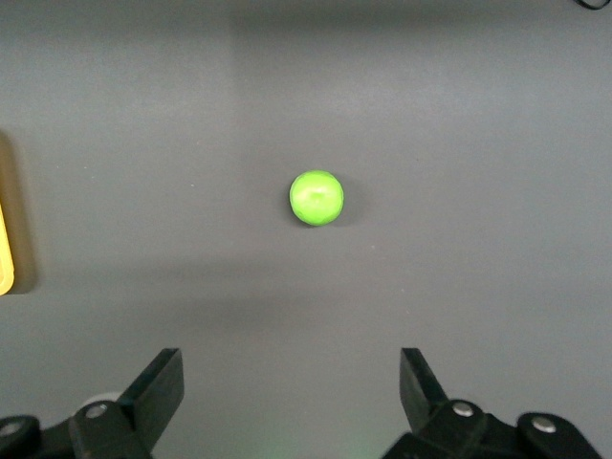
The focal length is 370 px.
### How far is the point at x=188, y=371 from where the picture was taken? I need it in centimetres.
62.8 centimetres

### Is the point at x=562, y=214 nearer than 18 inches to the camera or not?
no

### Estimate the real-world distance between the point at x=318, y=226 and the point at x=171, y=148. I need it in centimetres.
25.1 centimetres

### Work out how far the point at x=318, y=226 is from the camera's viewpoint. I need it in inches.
22.5 inches

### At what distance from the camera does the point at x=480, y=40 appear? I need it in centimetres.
51.6 centimetres

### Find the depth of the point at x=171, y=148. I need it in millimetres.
554 millimetres

